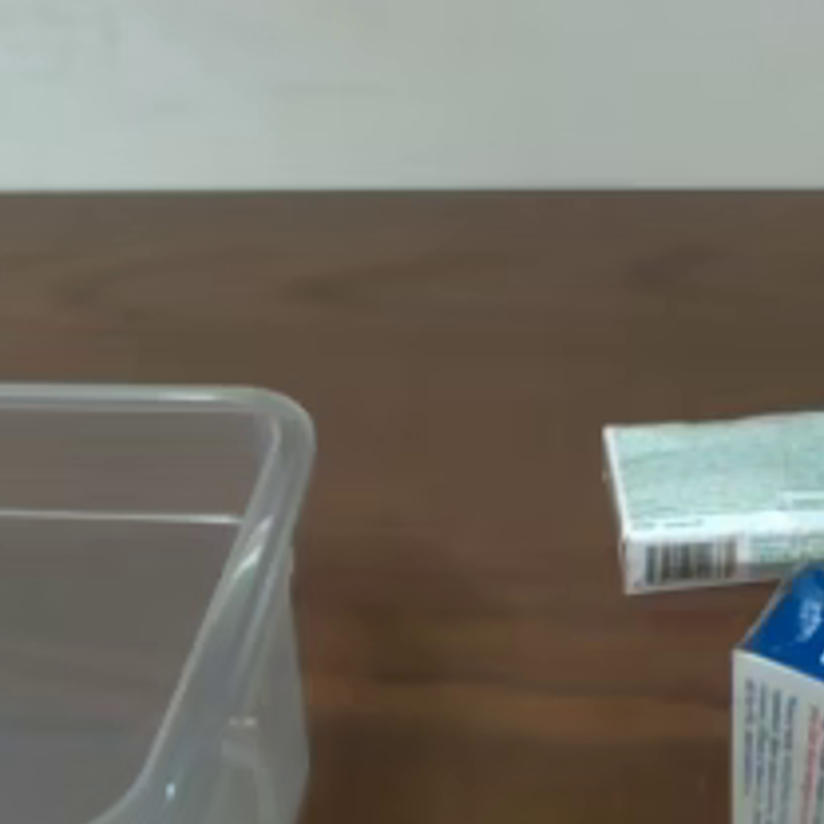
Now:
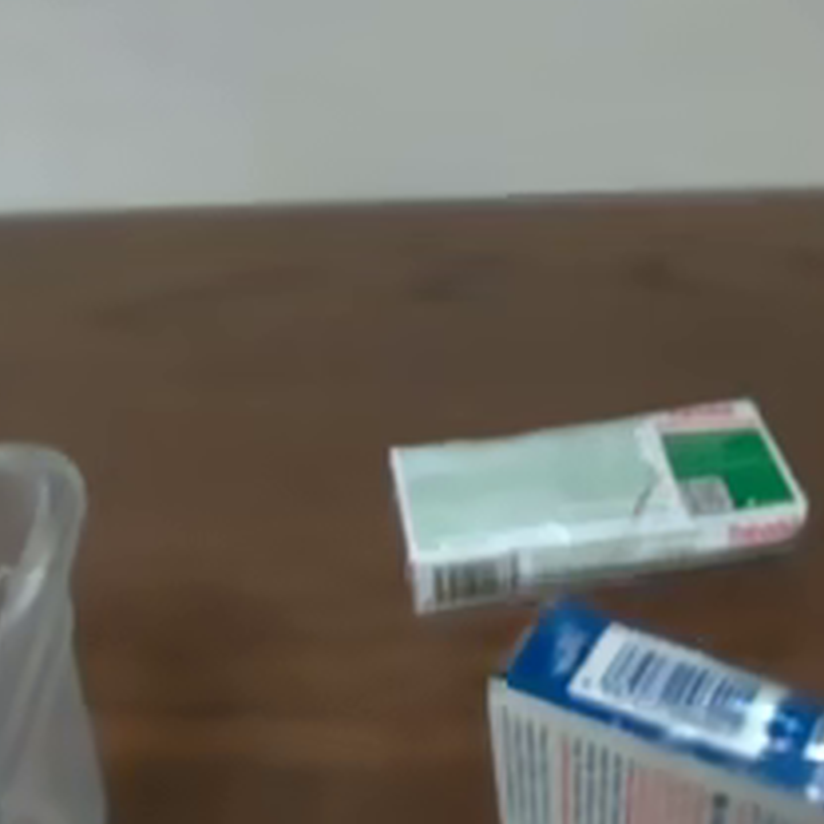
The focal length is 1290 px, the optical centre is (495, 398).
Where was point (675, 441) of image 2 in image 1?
out of view
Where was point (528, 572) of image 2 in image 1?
[745, 558]
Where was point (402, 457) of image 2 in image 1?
[615, 434]
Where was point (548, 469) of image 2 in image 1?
[769, 454]
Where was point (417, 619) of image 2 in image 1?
[627, 599]
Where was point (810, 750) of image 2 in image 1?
out of view
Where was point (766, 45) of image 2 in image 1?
out of view
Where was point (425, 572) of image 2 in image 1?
[638, 550]
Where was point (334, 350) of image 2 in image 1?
[543, 330]
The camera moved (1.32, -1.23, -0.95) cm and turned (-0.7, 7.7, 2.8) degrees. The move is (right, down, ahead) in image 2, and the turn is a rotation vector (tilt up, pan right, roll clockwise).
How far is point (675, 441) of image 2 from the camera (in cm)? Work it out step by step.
Match in image 1: out of view, so can't triangulate
Depth ≈ 40.2 cm
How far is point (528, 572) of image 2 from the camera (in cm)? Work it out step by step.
Match in image 1: (745, 558)
Lens distortion: small
Without the rotation = (745, 558) rotated by (0.7, -7.7, -2.8) degrees = (575, 531)
Shift in x = 575 − 528 = 47 px
Pixels from centre = 575 − 495 = 80 px
Depth = (focal length × move right − pixels from centre × move ahead) ÷ shift = (1290 × 1.32 − 80 × (-0.95)) ÷ 47 = (1702.8 − (-76)) ÷ 47 = 1778.8 ÷ 47 = 37.8 cm
